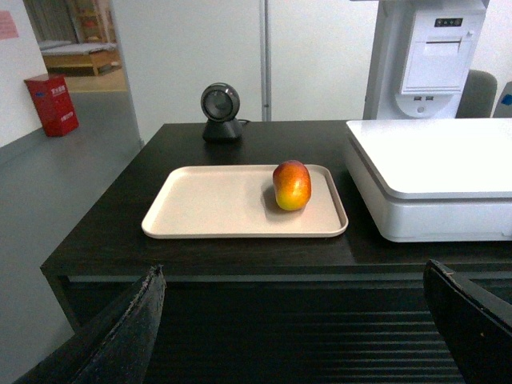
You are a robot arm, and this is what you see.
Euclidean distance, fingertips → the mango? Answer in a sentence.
I'd put it at 38.6 centimetres.
